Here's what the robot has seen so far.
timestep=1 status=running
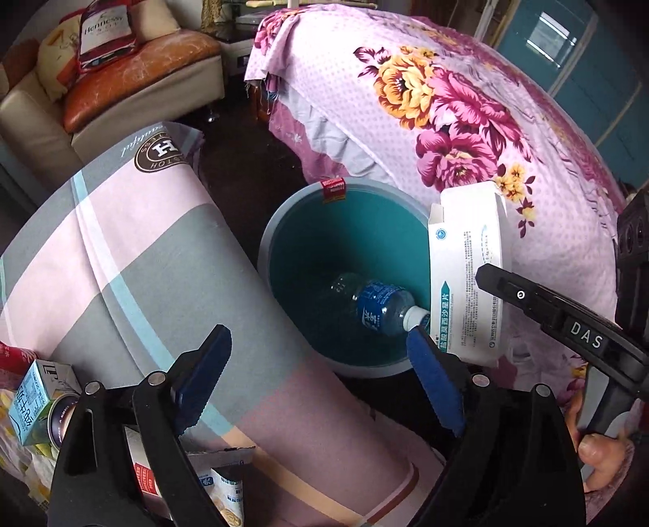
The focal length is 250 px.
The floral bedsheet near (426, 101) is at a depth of 26.9 centimeters.
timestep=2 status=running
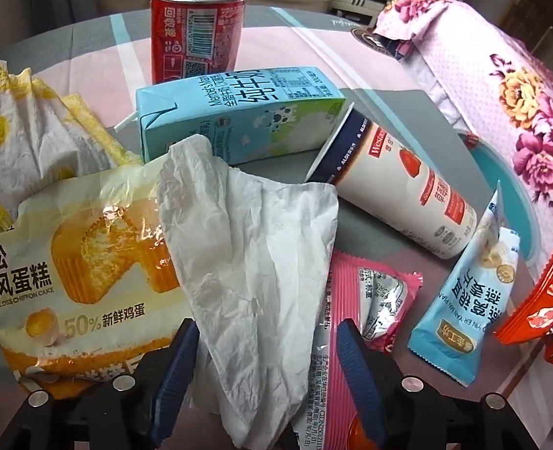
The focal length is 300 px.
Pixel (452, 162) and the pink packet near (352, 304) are 21.3 centimeters apart.
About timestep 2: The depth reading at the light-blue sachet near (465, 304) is 15.8 centimeters.
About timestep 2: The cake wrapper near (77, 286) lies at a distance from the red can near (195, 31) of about 14.4 centimeters.
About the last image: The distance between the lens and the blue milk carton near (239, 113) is 15.3 centimeters.
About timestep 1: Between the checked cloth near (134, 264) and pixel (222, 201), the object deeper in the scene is pixel (222, 201).
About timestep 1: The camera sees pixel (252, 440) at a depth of 13.7 centimeters.
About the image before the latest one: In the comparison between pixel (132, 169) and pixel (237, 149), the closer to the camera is pixel (132, 169).
